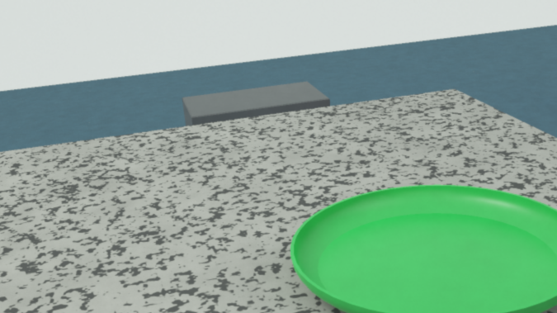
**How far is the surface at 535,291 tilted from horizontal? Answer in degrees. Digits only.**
0

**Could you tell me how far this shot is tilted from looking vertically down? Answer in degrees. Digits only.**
71

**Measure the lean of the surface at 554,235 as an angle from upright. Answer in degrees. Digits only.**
57

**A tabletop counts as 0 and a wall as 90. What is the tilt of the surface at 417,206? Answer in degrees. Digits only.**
31

